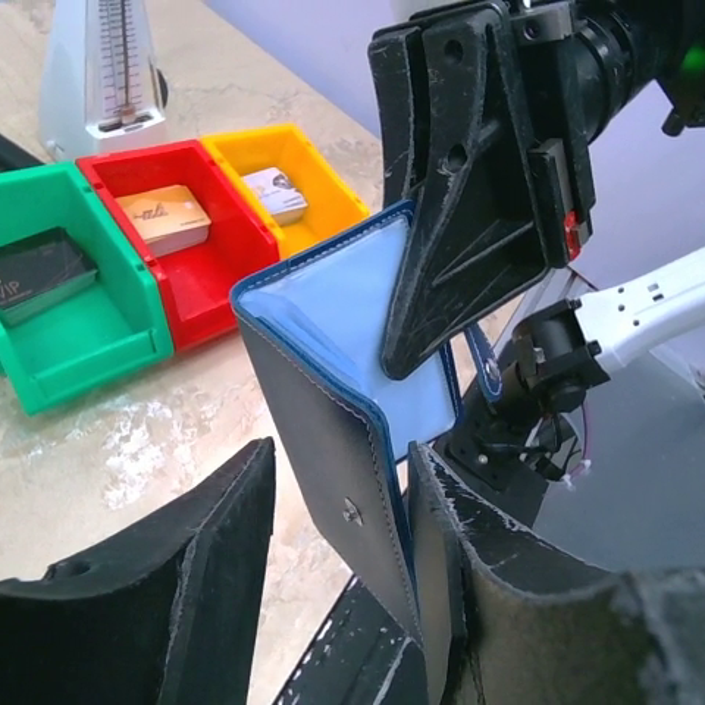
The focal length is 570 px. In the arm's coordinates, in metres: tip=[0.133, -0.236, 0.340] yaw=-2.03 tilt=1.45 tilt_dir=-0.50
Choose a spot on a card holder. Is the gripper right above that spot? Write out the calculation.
Card holder: pixel (310, 315)
Spot straight below the gripper: (184, 637)
Offset right in the picture ≈ -0.006 m (measured in the arm's xy plane; from this camera angle, the point appears right of the landing spot)
Offset up in the picture ≈ 0.055 m
Picture right, in the arm's axes = (cos(yaw), sin(yaw)) = (cos(-2.03), sin(-2.03)) = (-0.443, -0.896)
Picture up, in the arm's axes = (-sin(yaw), cos(yaw)) = (0.896, -0.443)
Move = offset right × picture right + offset up × picture up = -0.006 × (-0.443, -0.896) + 0.055 × (0.896, -0.443) = (0.052, -0.019) m
Target = tip + move = (0.133, -0.236) + (0.052, -0.019) = (0.185, -0.255) m
Distance to move = √(0.052² + (-0.019)²) = 0.055 m
Lined up (within 0.02 m)? 0.055 ≥ 0.02, so no
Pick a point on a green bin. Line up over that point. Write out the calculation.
Green bin: pixel (107, 331)
Spot straight below the gripper: (184, 637)
Offset right in the picture ≈ -0.107 m
Offset up in the picture ≈ 0.237 m
Picture right, in the arm's axes = (cos(yaw), sin(yaw)) = (cos(-2.03), sin(-2.03)) = (-0.443, -0.896)
Picture up, in the arm's axes = (-sin(yaw), cos(yaw)) = (0.896, -0.443)
Move = offset right × picture right + offset up × picture up = -0.107 × (-0.443, -0.896) + 0.237 × (0.896, -0.443) = (0.260, -0.009) m
Target = tip + move = (0.133, -0.236) + (0.260, -0.009) = (0.393, -0.245) m
Distance to move = √(0.260² + (-0.009)²) = 0.260 m
Already lined up (within 0.02 m)? 0.260 ≥ 0.02, so no
